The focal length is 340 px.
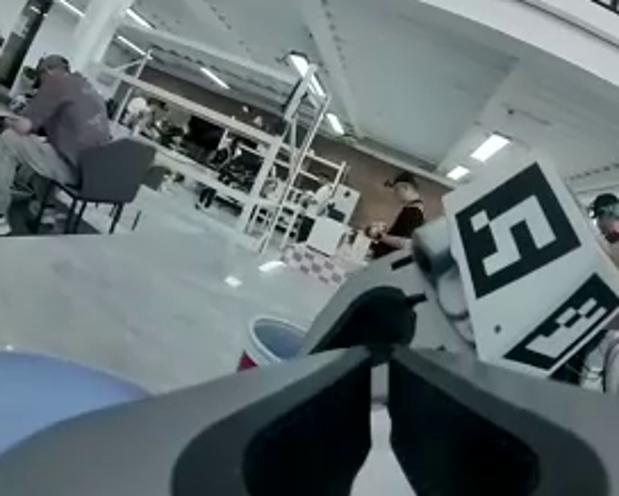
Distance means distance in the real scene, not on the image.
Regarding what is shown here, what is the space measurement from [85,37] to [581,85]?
3966 millimetres

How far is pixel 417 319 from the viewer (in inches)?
7.73

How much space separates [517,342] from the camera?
0.398ft

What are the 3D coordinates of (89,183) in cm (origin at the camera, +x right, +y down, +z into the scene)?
(-121.5, -30.7, 177.8)

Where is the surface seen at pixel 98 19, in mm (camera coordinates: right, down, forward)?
(-1910, -1826, 2402)

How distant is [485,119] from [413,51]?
4.011 feet

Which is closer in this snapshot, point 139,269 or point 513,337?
point 513,337

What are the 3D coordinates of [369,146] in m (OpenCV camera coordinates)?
(0.990, -1.701, 5.538)

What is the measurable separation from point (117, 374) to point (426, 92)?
4.190 meters

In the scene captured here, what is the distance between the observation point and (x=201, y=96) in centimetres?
619.3

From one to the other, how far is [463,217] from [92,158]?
205.5 cm

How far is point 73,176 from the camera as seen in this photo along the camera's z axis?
70.06 inches

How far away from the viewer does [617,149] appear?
2.635 m

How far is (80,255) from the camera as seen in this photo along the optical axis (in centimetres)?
52.4

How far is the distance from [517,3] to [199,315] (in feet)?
7.955

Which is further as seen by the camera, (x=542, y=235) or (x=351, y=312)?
(x=351, y=312)

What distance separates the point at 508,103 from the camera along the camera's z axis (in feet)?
9.729

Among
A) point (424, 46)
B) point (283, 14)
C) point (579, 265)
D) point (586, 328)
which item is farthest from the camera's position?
point (283, 14)

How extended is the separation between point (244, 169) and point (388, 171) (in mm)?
3637

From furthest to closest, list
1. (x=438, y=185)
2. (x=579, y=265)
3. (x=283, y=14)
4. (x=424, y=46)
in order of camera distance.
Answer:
(x=438, y=185)
(x=283, y=14)
(x=424, y=46)
(x=579, y=265)

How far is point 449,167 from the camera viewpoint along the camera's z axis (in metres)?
5.050

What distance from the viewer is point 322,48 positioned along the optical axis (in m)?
3.599

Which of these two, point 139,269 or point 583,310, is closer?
point 583,310
